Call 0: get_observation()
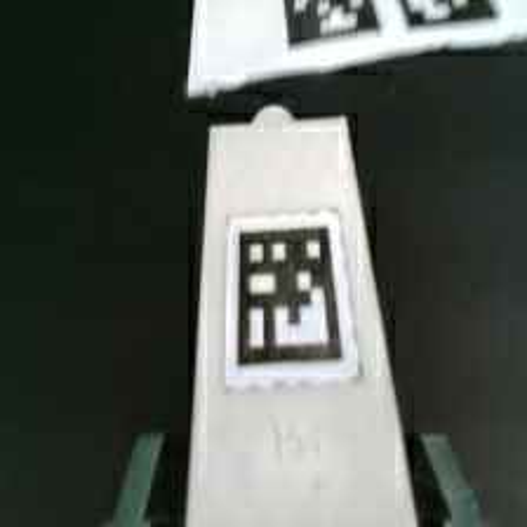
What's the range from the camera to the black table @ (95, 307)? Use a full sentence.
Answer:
In this image, the depth of the black table @ (95, 307) is roughly 13.9 centimetres.
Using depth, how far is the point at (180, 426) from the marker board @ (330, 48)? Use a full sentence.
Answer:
The point at (180, 426) and the marker board @ (330, 48) are 12.9 centimetres apart.
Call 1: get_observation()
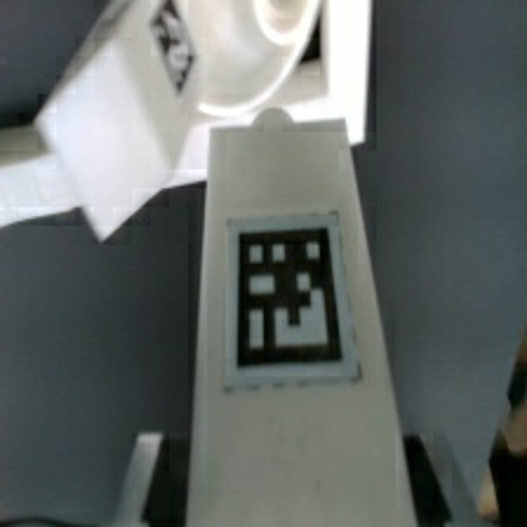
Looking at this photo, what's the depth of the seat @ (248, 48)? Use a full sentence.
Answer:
In camera coordinates, the seat @ (248, 48) has a depth of 21.5 centimetres.
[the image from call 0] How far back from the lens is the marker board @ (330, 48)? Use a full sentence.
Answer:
The distance between the lens and the marker board @ (330, 48) is 18.9 centimetres.
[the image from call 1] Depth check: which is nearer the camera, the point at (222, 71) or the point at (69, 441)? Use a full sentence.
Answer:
Looking at the point at (222, 71) and the point at (69, 441), the camera sits closer to the point at (222, 71).
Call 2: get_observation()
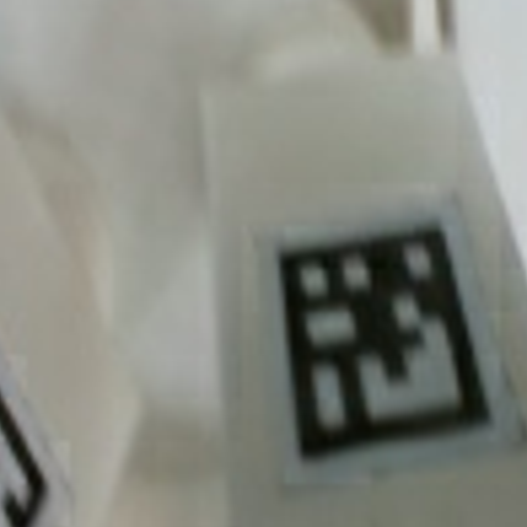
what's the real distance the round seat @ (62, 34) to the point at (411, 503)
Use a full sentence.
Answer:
The real-world distance between the round seat @ (62, 34) and the point at (411, 503) is approximately 9.7 centimetres.
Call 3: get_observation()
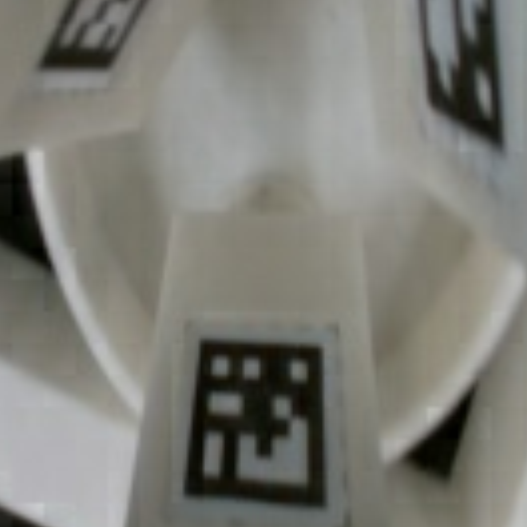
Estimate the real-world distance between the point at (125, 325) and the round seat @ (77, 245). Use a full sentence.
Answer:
The vector from the point at (125, 325) to the round seat @ (77, 245) has a length of 1.4 centimetres.
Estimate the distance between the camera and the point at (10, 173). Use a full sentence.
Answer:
The depth of the point at (10, 173) is 15.3 centimetres.
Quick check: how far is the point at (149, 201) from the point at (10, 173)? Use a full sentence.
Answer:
Going straight from the point at (149, 201) to the point at (10, 173) covers 3.9 centimetres.
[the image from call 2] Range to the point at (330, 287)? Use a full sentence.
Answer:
From the lens, the point at (330, 287) is about 9.8 centimetres away.
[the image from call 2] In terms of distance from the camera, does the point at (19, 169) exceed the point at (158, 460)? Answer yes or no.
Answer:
no
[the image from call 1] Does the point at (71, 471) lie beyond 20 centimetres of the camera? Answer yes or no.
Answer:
yes
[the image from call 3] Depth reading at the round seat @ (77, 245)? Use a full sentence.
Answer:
Seen from the camera, the round seat @ (77, 245) lies at a depth of 12.8 centimetres.
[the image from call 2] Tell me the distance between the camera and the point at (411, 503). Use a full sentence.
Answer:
The point at (411, 503) is at a depth of 8.3 centimetres.
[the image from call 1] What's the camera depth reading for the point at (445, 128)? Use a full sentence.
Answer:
The point at (445, 128) has a depth from the camera of 24.7 centimetres.
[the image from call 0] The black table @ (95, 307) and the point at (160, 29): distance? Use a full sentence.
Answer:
The straight-line distance between the black table @ (95, 307) and the point at (160, 29) is 10.9 centimetres.
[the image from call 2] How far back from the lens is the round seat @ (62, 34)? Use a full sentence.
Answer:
The round seat @ (62, 34) has a depth from the camera of 15.6 centimetres.
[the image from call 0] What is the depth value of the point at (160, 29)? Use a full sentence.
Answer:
The scene depth at the point at (160, 29) is 20.9 centimetres.
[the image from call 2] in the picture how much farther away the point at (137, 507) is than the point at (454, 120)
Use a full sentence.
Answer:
The point at (137, 507) is farther from the camera than the point at (454, 120) by 5.2 centimetres.
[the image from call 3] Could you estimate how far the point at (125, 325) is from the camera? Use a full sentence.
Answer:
The point at (125, 325) appears at a camera distance of 13.3 centimetres.
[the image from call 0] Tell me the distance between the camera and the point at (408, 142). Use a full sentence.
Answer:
Relative to the camera, the point at (408, 142) sits at a depth of 16.0 centimetres.
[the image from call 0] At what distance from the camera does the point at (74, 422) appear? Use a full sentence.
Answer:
The camera sees the point at (74, 422) at a depth of 12.2 centimetres.
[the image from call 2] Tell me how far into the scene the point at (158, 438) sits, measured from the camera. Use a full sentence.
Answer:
The camera is separated from the point at (158, 438) by 17.1 centimetres.
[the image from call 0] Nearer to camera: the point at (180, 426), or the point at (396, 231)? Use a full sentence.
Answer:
Of the point at (180, 426) and the point at (396, 231), the one in front from the camera's view is the point at (180, 426).
